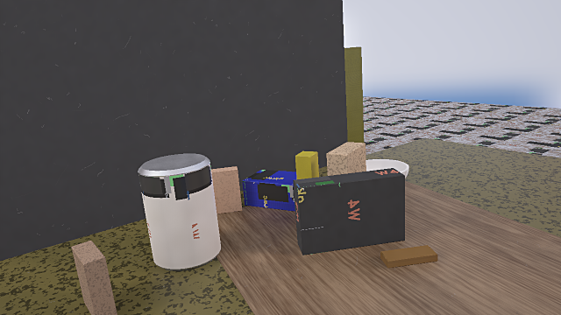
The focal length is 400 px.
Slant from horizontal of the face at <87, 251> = 0°
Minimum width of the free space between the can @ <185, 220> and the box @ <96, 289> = 5.8 cm
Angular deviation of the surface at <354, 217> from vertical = 0°
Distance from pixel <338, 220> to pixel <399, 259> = 7.2 cm
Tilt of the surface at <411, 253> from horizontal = 2°
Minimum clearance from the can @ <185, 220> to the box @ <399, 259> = 17.2 cm
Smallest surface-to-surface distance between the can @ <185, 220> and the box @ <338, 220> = 8.7 cm
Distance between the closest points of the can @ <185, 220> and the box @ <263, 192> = 11.2 cm
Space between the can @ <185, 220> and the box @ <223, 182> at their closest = 7.8 cm
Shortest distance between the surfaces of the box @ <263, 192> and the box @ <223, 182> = 0.6 cm
